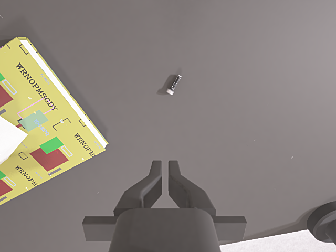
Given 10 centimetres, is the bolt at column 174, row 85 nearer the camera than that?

No

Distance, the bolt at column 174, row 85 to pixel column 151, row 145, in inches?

About 3.7 inches

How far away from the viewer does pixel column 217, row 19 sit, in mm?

About 225 millimetres

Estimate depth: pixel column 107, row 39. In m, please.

About 0.225 metres

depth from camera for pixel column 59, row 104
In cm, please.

About 23.3 centimetres

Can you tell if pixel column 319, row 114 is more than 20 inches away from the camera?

No

